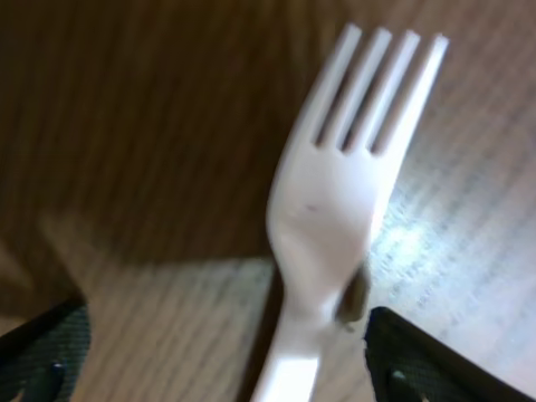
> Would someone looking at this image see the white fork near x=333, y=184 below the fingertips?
no
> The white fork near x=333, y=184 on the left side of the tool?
no
